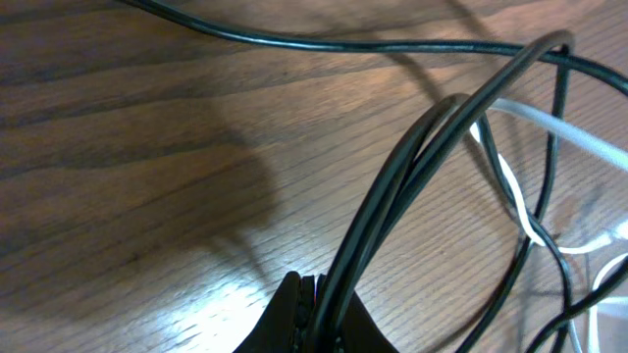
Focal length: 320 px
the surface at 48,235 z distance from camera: 96mm
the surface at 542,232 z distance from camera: 171mm
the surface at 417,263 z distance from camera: 149mm
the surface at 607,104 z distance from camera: 195mm
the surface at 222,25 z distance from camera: 111mm
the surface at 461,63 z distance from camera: 151mm
